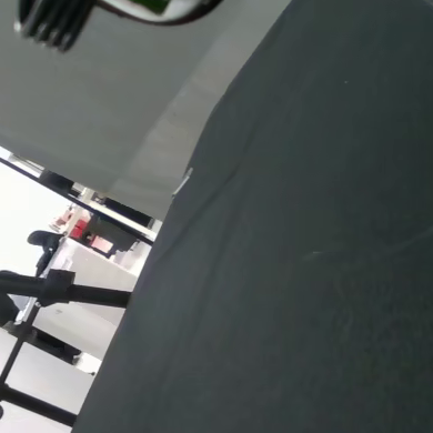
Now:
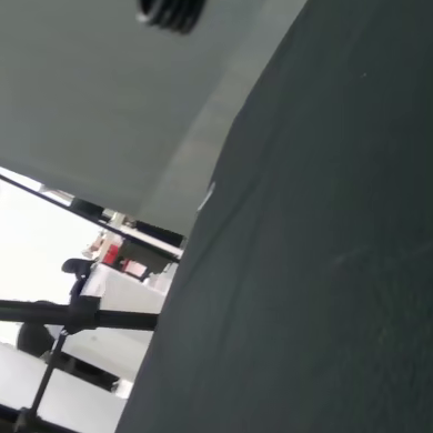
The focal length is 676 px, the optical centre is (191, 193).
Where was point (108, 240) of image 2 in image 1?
[76, 214]
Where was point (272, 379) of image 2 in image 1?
[245, 358]
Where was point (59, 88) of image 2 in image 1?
[38, 60]
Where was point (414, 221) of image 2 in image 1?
[384, 225]
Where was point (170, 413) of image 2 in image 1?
[142, 386]
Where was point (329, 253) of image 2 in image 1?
[304, 247]
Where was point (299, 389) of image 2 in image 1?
[270, 368]
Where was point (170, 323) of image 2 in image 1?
[142, 303]
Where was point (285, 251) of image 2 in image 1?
[262, 241]
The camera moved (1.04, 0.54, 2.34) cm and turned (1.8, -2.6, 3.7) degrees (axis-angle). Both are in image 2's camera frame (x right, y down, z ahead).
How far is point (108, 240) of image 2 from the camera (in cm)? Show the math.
Match in image 1: (76, 214)
Lens distortion: small
Corrected for the turn = (76, 214) rotated by (-1.8, 2.6, -3.7) degrees = (109, 241)
Shift in x = 109 - 108 = 1 px, too small to triangulate
Depth ≈ 606.9 cm
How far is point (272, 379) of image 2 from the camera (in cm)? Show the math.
Match in image 1: (245, 358)
Lens distortion: small
Corrected for the turn = (245, 358) rotated by (-1.8, 2.6, -3.7) degrees = (288, 377)
Shift in x = 288 - 272 = 16 px
Pixels from centre = 288 - 191 = 97 px
Depth = (focal length · move right - pixels from centre · move ahead) / shift = (676 · 1.04 - 97 · 2.34) / 16 = (703.04 - 226.98) / 16 = 476.06 / 16 = 29.8 cm
